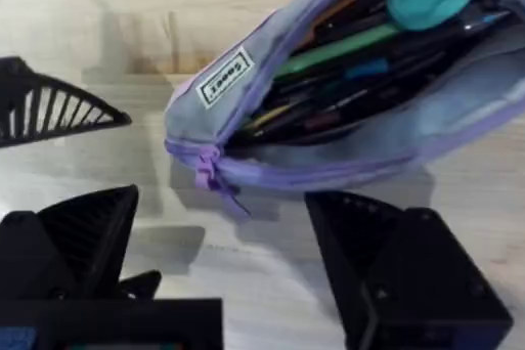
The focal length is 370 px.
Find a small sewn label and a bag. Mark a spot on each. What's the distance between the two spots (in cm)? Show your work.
Small sewn label: at (217, 84), depth ≈ 22.7 cm
Bag: at (485, 91), depth ≈ 17.4 cm
Difference in the image plane ≈ 12.6 cm
Depth difference = 22.7 - 17.4 = 5.3 cm
Total distance = sqrt(difference in the image plane^2 + depth difference^2) = sqrt(12.6^2 + 5.3^2) = 13.7 cm
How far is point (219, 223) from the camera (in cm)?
30.5
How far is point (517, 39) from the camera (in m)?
0.190
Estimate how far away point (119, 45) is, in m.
0.301
